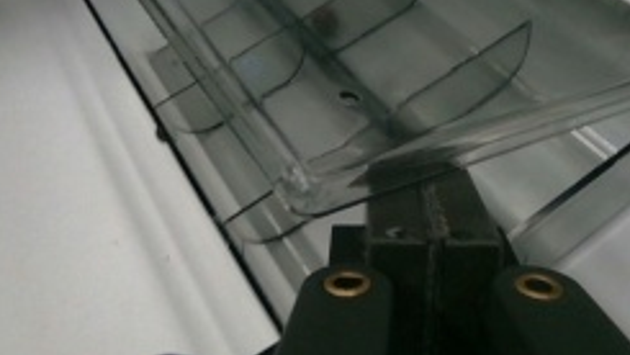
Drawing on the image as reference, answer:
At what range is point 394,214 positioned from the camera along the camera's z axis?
0.080m

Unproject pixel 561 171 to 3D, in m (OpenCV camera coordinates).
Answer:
(0.080, -0.002, 0.176)

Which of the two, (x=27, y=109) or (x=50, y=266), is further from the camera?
(x=27, y=109)

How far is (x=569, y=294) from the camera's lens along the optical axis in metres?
0.067

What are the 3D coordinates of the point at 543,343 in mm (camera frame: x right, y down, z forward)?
(25, 18, 59)

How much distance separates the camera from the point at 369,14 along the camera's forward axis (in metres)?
0.234

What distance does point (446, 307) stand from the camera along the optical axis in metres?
0.074

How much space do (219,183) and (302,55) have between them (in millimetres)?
64

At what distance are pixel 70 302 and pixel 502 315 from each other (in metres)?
0.169

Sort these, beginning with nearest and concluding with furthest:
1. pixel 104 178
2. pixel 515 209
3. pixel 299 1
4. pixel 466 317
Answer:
pixel 466 317 → pixel 515 209 → pixel 104 178 → pixel 299 1

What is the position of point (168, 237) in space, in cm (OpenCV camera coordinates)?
(-5.1, 2.1, 20.1)

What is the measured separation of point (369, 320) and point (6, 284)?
185 mm

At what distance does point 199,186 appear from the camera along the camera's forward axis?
0.209 meters

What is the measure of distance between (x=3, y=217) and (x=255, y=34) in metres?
0.123

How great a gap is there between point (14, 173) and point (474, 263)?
218 mm

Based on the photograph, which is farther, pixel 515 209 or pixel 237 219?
pixel 237 219

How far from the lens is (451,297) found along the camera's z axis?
0.241ft

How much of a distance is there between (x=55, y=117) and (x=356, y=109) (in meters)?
0.134

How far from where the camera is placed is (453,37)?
21.7 centimetres

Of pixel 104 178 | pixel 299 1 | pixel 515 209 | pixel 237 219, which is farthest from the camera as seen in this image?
pixel 299 1

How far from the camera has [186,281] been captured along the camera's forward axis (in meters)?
0.190

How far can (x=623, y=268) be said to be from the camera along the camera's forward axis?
0.158 m

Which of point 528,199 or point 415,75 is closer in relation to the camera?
point 528,199
